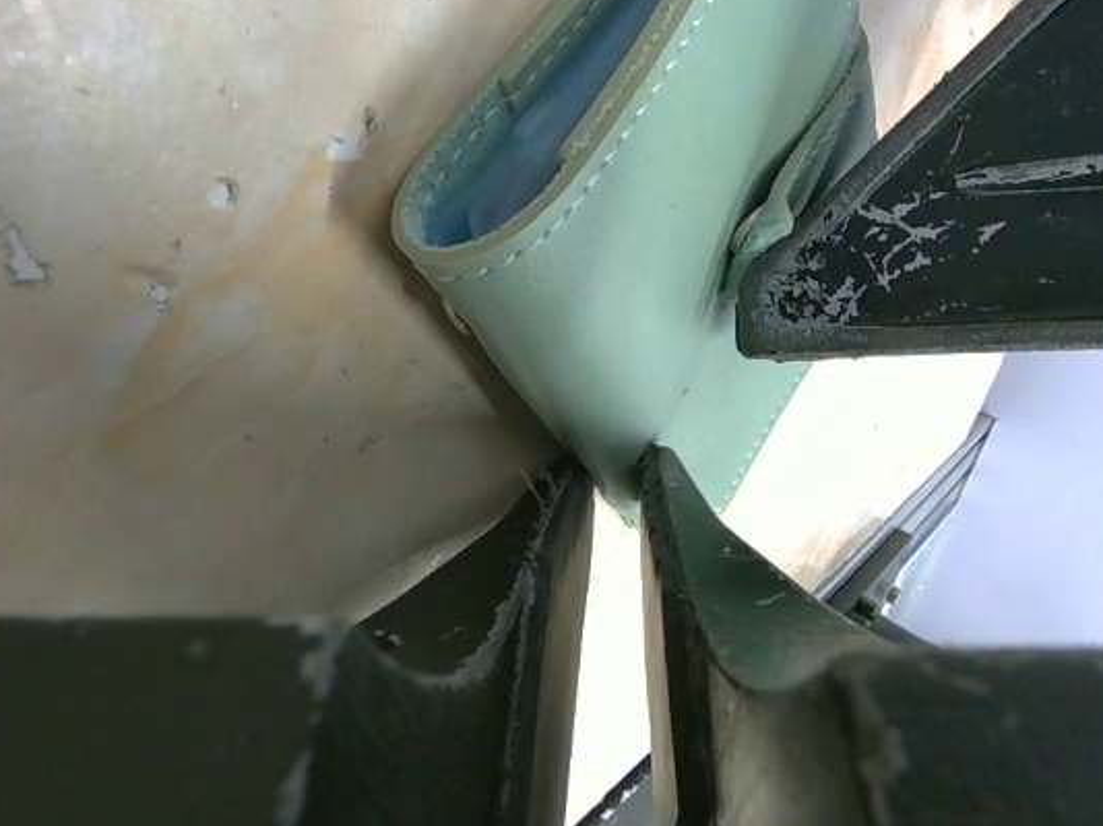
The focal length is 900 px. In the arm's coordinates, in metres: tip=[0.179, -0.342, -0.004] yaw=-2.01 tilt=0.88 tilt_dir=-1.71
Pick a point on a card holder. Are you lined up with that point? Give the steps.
Card holder: pixel (639, 147)
Spot straight below the gripper: (600, 464)
Gap right in the picture ≈ -0.006 m (measured in the arm's xy plane; from this camera angle, the point appears right of the landing spot)
Gap up in the picture ≈ 0.061 m
Picture right, in the arm's axes = (cos(yaw), sin(yaw)) = (cos(-2.01), sin(-2.01)) = (-0.425, -0.905)
Picture up, in the arm's axes = (-sin(yaw), cos(yaw)) = (0.905, -0.425)
Move = gap right * picture right + gap up * picture up = -0.006 * (-0.425, -0.905) + 0.061 * (0.905, -0.425) = (0.058, -0.020) m
New position = tip + move = (0.179, -0.342) + (0.058, -0.020) = (0.237, -0.362) m
Length of the move = sqrt(0.058^2 + (-0.020)^2) = 0.061 m
Lined up (within 0.02 m)? 0.061 >= 0.02, so no
